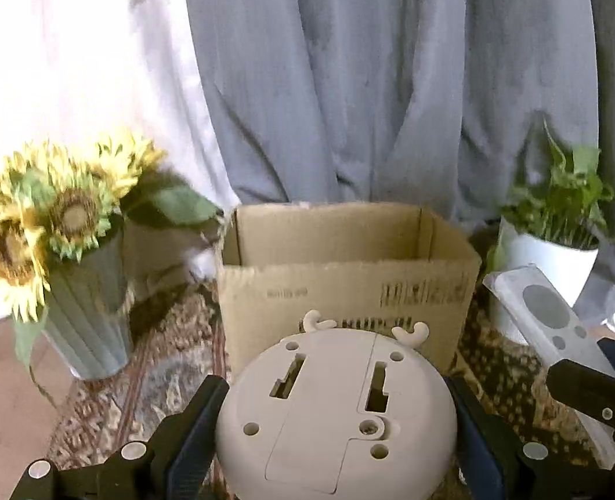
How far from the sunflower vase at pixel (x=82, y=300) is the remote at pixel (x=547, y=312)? I'd say 37.0 cm.
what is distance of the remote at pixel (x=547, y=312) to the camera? 14.5 cm, roughly.
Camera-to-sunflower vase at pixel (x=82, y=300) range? Roughly 29.5 cm from the viewpoint.
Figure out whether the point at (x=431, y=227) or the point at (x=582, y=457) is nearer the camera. Should be the point at (x=582, y=457).
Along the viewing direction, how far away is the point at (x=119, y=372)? Maybe 36.0 cm.
